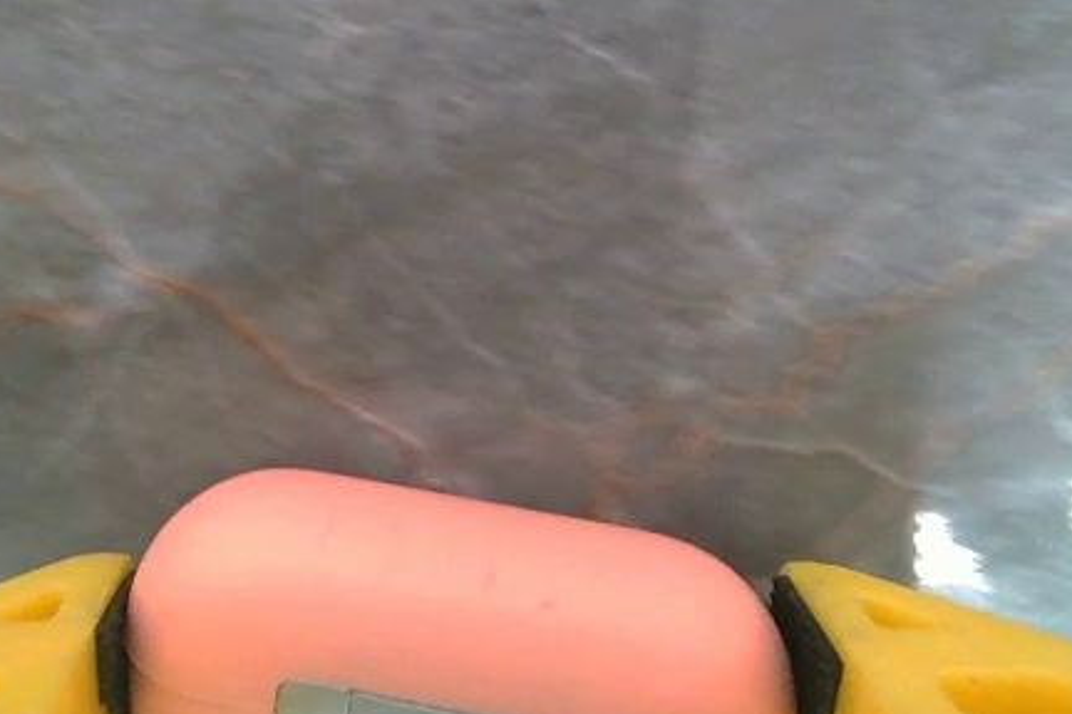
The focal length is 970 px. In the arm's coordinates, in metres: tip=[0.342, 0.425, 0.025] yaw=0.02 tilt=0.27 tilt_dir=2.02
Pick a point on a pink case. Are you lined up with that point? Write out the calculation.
Pink case: pixel (457, 603)
Spot straight below the gripper: (470, 611)
Error right in the image ≈ 0.001 m
Error up in the image ≈ 0.011 m
Image right, in the arm's axes = (cos(yaw), sin(yaw)) = (cos(0.02), sin(0.02)) = (1.000, 0.020)
Image up, in the arm's axes = (-sin(yaw), cos(yaw)) = (-0.020, 1.000)
Move = error right · image right + error up · image up = 0.001 · (1.000, 0.020) + 0.011 · (-0.020, 1.000) = (0.001, 0.011) m
Goal = tip + move = (0.342, 0.425) + (0.001, 0.011) = (0.343, 0.436) m
Distance to move = √(0.001² + 0.011²) = 0.011 m
Lined up (within 0.02 m)? 0.011 < 0.02, so yes
